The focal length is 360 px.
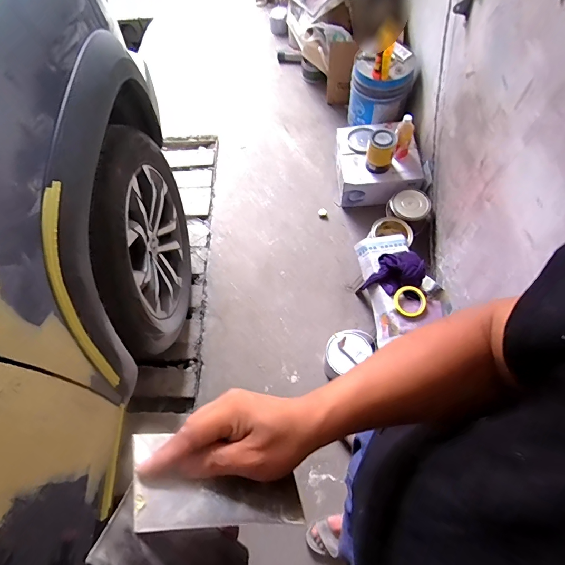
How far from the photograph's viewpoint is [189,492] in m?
0.269

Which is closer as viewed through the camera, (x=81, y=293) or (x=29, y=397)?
(x=29, y=397)

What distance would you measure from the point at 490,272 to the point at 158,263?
1089 mm

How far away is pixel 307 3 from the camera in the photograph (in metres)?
1.801

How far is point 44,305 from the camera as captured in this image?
61.2cm

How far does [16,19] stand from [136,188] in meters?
0.642

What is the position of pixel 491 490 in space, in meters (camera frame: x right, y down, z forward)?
(0.138, 0.137, 0.238)

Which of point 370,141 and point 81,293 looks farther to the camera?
point 370,141

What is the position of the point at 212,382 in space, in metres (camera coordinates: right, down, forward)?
(-0.264, 0.377, 1.352)

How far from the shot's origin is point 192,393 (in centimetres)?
138.0

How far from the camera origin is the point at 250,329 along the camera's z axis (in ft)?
4.632

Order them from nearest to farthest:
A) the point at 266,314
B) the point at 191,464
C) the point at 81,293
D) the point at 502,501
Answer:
the point at 502,501, the point at 191,464, the point at 81,293, the point at 266,314

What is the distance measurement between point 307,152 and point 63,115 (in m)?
1.292

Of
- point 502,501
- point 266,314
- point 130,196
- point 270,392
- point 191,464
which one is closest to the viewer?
point 502,501

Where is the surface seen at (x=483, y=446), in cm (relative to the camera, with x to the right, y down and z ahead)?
(15.1, 12.3, 27.1)

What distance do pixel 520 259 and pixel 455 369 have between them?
850 millimetres

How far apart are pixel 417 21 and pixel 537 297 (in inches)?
62.63

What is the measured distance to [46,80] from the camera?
122.6cm

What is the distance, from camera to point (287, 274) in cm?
152.5

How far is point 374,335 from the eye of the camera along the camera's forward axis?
1.253m

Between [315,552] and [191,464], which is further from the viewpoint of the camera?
[315,552]

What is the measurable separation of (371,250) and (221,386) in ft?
2.417

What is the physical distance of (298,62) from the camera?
207.0cm
